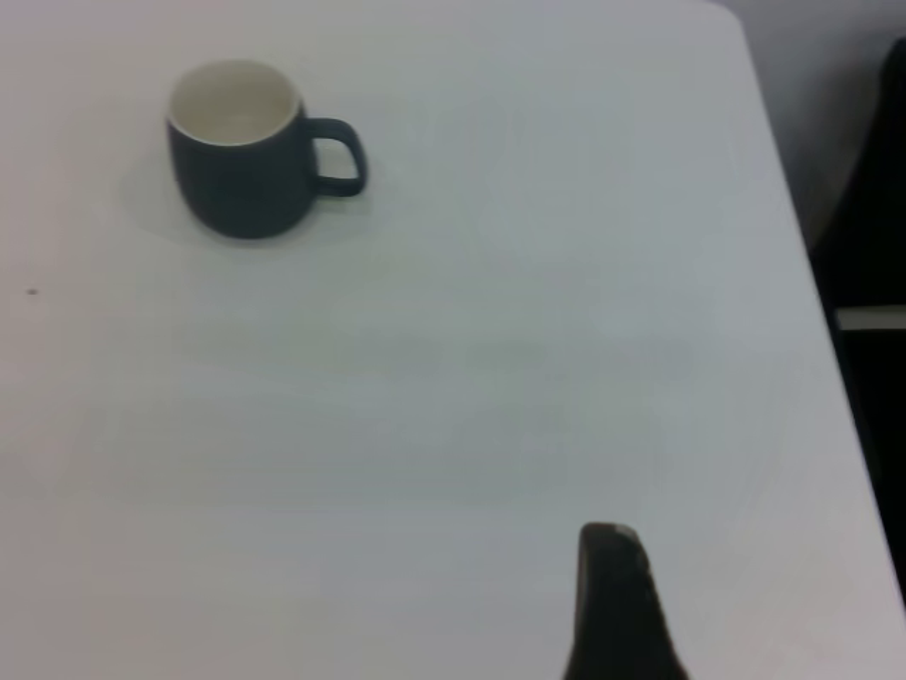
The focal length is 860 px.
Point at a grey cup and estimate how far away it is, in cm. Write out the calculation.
Position in the image: (249, 148)
Endpoints: (218, 63), (298, 223)
Size in pixels = √((298 − 218)² + (223 − 63)²) = 179 px
Actual size ≈ 11.5 cm
Distance from the camera = focal length × actual size / size in pixels = 860 × 11.5 / 179 = 55.3 cm
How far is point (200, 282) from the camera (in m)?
0.56
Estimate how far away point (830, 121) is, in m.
0.91
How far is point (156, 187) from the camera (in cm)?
60.3
